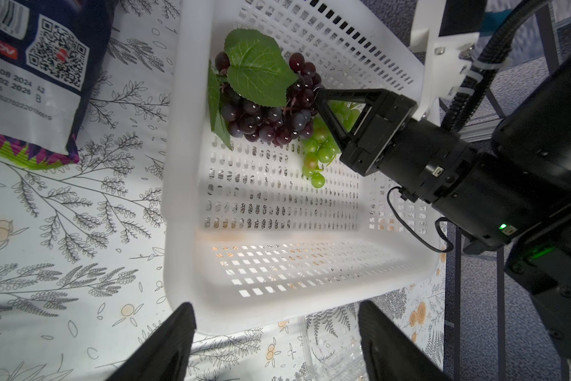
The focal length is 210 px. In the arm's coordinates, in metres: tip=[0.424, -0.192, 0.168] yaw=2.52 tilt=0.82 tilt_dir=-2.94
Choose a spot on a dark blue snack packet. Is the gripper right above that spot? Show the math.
Dark blue snack packet: at (32, 66)
Where the gripper would land: (188, 256)
Offset right in the image ≈ -0.107 m
Offset up in the image ≈ 0.127 m
Image right, in the arm's axes = (cos(yaw), sin(yaw)) = (cos(2.52), sin(2.52)) = (-0.813, 0.582)
Image up, in the arm's axes = (-sin(yaw), cos(yaw)) = (-0.582, -0.813)
Move = offset right × image right + offset up × image up = -0.107 × (-0.813, 0.582) + 0.127 × (-0.582, -0.813) = (0.013, -0.166) m
New position = tip + move = (0.424, -0.192) + (0.013, -0.166) = (0.437, -0.358) m
Length of the move = √(0.013² + (-0.166)²) = 0.167 m
Lined up (within 0.02 m)? 0.167 ≥ 0.02, so no
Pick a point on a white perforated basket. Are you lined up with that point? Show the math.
White perforated basket: at (263, 310)
Where the gripper would land: (188, 256)
Offset right in the image ≈ 0.023 m
Offset up in the image ≈ -0.019 m
Image right, in the arm's axes = (cos(yaw), sin(yaw)) = (cos(2.52), sin(2.52)) = (-0.813, 0.582)
Image up, in the arm's axes = (-sin(yaw), cos(yaw)) = (-0.582, -0.813)
Move = offset right × image right + offset up × image up = 0.023 × (-0.813, 0.582) + (-0.019) × (-0.582, -0.813) = (-0.008, 0.029) m
New position = tip + move = (0.424, -0.192) + (-0.008, 0.029) = (0.416, -0.163) m
Length of the move = √((-0.008)² + 0.029²) = 0.030 m
Lined up (within 0.02 m)? 0.030 ≥ 0.02, so no
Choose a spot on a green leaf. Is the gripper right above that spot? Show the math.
Green leaf: at (255, 69)
Where the gripper would land: (188, 256)
Offset right in the image ≈ 0.036 m
Offset up in the image ≈ 0.161 m
Image right, in the arm's axes = (cos(yaw), sin(yaw)) = (cos(2.52), sin(2.52)) = (-0.813, 0.582)
Image up, in the arm's axes = (-sin(yaw), cos(yaw)) = (-0.582, -0.813)
Move = offset right × image right + offset up × image up = 0.036 × (-0.813, 0.582) + 0.161 × (-0.582, -0.813) = (-0.123, -0.110) m
New position = tip + move = (0.424, -0.192) + (-0.123, -0.110) = (0.301, -0.302) m
Length of the move = √((-0.123)² + (-0.110)²) = 0.165 m
Lined up (within 0.02 m)? 0.165 ≥ 0.02, so no
